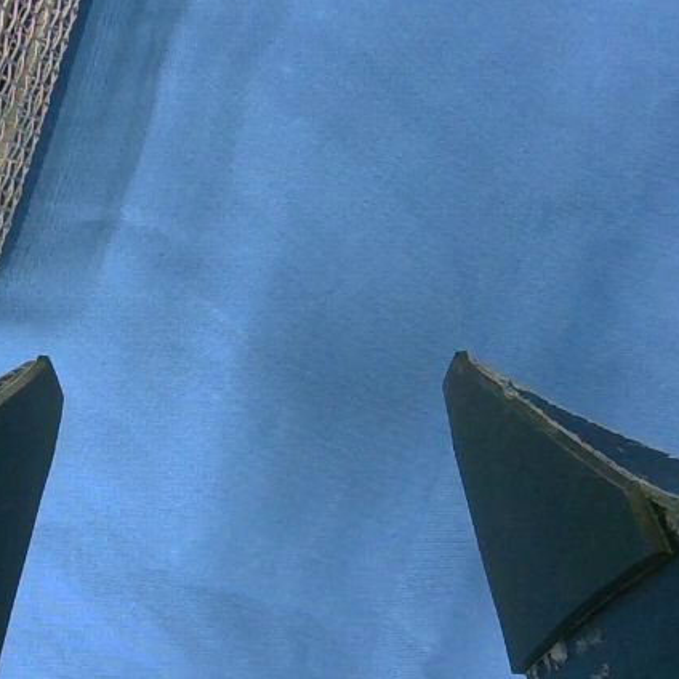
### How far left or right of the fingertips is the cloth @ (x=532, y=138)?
right: 8.2 centimeters

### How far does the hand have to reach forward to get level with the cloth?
8.1 centimeters

